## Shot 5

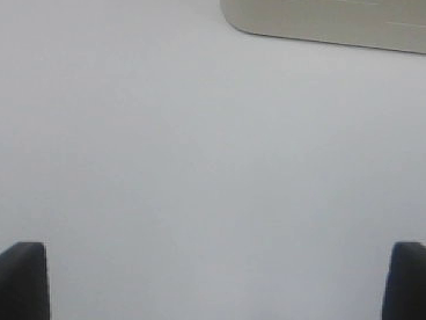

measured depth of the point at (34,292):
0.111 m
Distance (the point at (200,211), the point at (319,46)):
0.144 m
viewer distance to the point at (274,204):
0.307 m
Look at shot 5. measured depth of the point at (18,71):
0.354 m
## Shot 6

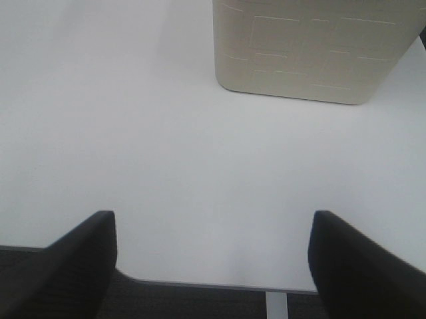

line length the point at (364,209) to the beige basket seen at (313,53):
0.148 m
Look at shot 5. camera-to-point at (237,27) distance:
0.376 m
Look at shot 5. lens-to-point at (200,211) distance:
0.303 m
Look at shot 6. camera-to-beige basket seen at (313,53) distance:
0.311 m
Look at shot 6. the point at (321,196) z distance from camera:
0.304 m
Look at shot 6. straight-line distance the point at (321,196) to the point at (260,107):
0.120 m
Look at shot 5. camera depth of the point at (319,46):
0.373 m
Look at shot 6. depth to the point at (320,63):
0.319 m
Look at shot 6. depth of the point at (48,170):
0.309 m
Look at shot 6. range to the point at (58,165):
0.313 m
